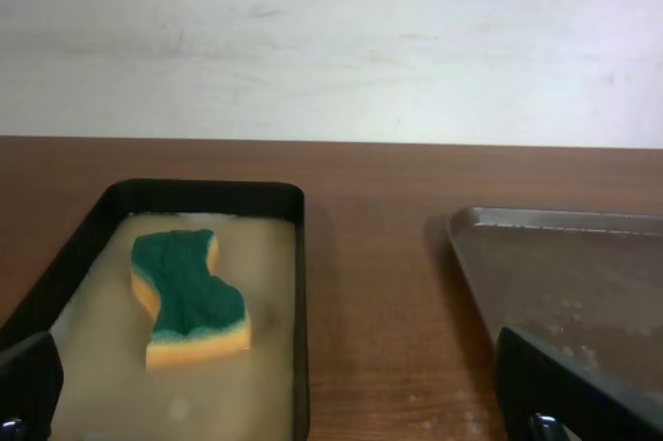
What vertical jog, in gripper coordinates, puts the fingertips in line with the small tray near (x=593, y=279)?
0.151 m down
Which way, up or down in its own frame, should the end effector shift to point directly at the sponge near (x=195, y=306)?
down
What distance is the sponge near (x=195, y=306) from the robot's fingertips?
0.208 m
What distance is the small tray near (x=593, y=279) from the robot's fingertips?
0.383 m
